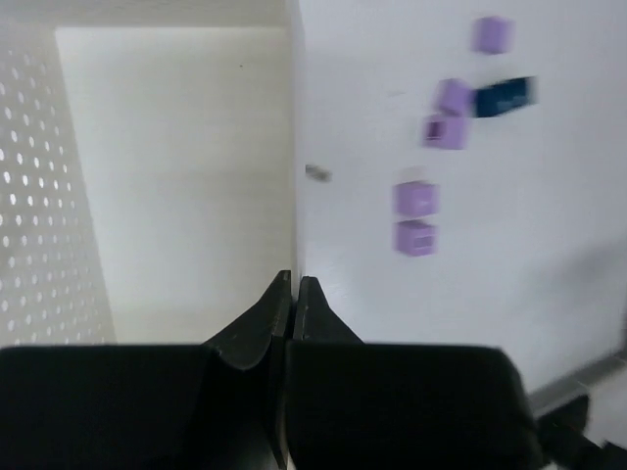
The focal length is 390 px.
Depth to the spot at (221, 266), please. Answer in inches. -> About 8.5 in
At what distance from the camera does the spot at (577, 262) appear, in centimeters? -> About 55.4 cm
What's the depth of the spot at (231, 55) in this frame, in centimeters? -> About 19.1 cm
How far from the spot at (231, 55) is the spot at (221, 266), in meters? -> About 0.111 m
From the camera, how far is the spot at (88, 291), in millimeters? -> About 205 mm
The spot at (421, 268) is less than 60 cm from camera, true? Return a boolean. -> True
